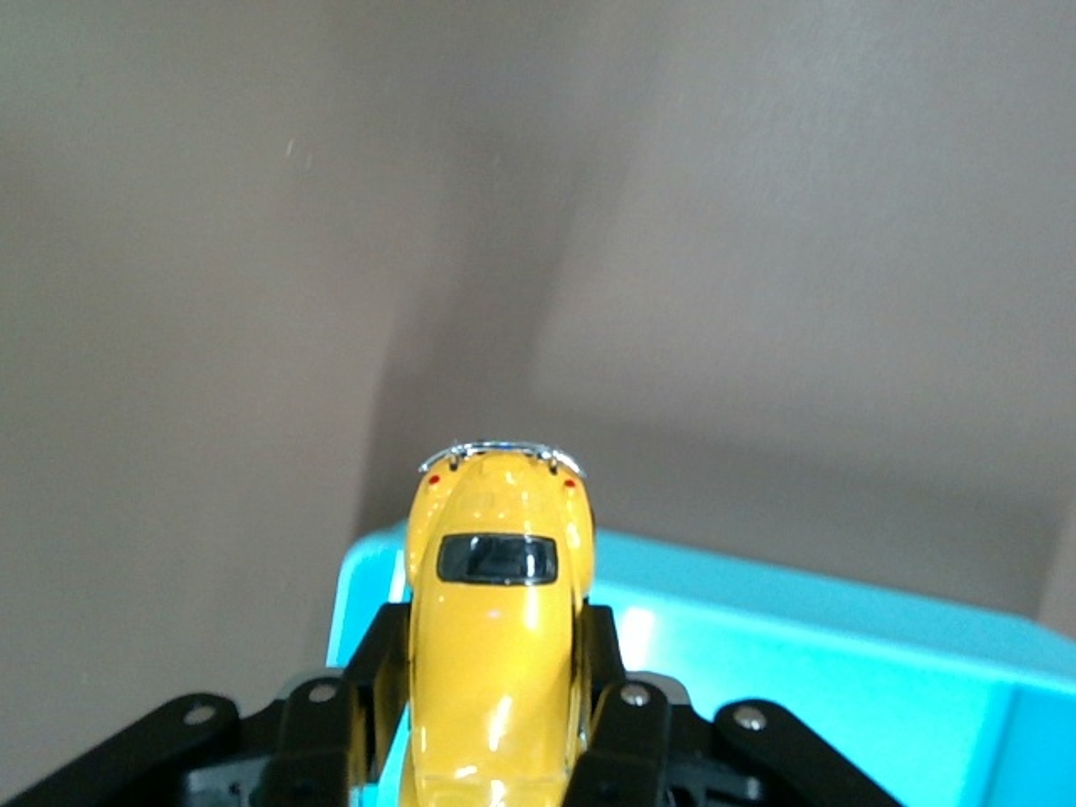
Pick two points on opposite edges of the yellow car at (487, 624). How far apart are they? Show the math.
Actual span ≈ 3.7 cm
Edge pixels: (410, 623), (576, 627)
Apparent span = √((576 - 410)² + (627 - 623)²) = 166 px
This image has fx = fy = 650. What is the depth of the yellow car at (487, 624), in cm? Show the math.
Distance from the camera = focal length · actual span / apparent span = 650 · 3.7 / 166 = 14.5 cm
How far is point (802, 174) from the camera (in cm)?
29.7
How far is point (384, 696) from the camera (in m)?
0.13
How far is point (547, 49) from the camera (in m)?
0.29
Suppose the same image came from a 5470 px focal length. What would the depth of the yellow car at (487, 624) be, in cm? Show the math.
Distance from the camera = focal length · actual span / apparent span = 5470 · 3.7 / 166 = 121.9 cm
